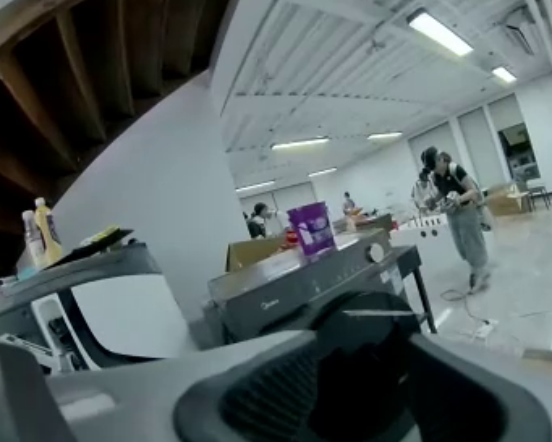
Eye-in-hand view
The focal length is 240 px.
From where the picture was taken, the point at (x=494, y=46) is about 184.1cm away.
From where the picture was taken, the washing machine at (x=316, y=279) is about 67.5cm away.
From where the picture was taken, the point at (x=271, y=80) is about 264.6cm away.
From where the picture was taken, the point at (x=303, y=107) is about 341.4cm away.
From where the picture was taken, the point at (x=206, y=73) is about 205.6cm away.
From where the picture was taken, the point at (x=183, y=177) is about 196.9cm away.
